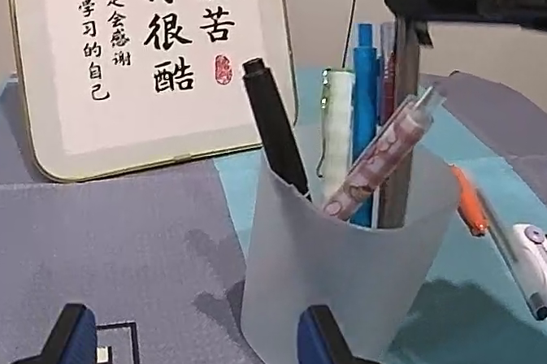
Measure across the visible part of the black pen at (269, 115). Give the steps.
Physical size ≈ 4.4 cm
Edge pixels: (252, 60), (293, 187)
Size in the image = √((293 - 252)² + (187 - 60)²) = 133 px
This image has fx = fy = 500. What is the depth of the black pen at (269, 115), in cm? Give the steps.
Distance from the camera = focal length · physical size / size in the image = 500 · 4.4 / 133 = 16.5 cm
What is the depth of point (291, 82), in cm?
35.9
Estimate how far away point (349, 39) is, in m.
0.67
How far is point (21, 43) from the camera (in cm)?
28.2
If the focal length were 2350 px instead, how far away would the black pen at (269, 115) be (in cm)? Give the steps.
Distance from the camera = focal length · physical size / size in the image = 2350 · 4.4 / 133 = 77.7 cm
